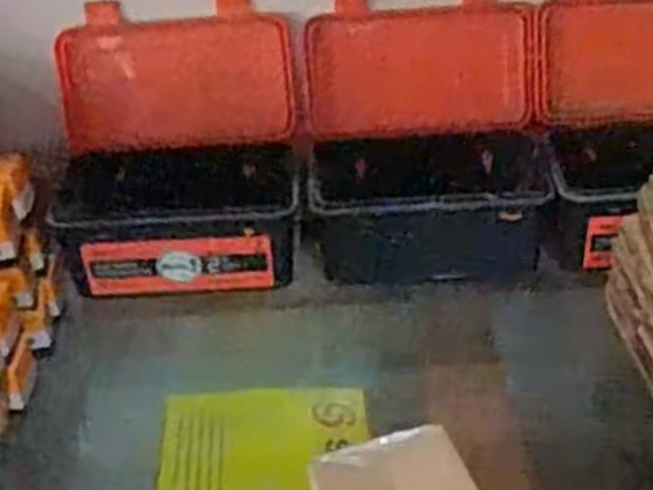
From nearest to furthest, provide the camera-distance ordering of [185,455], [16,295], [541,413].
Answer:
[16,295] < [541,413] < [185,455]

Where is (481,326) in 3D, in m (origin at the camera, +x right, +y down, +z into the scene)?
(0.095, 0.050, 0.607)

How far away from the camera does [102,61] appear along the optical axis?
62.2 cm

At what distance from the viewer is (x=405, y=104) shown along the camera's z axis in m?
0.63

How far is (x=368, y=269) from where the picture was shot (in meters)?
0.61

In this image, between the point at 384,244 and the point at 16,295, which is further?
the point at 384,244

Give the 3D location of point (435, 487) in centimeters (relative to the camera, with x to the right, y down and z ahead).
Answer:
(4.3, 9.7, 39.6)

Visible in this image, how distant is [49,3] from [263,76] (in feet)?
0.45

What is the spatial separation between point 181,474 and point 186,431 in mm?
38

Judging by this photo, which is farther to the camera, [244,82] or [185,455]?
[185,455]

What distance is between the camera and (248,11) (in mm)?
611

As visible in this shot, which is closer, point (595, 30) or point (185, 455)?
point (595, 30)

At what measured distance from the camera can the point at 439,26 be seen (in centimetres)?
61.9

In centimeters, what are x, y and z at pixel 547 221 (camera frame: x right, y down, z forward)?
(13.2, -1.4, 59.0)

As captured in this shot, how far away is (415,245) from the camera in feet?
2.00

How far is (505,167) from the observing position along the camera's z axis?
610mm

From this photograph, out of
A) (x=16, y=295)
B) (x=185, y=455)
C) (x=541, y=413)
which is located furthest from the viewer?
(x=185, y=455)

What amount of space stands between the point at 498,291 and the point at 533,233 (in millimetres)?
42

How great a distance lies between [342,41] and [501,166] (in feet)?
0.41

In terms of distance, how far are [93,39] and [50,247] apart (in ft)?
0.44

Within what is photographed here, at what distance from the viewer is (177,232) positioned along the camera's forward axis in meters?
0.59

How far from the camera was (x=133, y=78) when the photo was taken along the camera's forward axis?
2.057 feet

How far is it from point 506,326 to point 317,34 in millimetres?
215
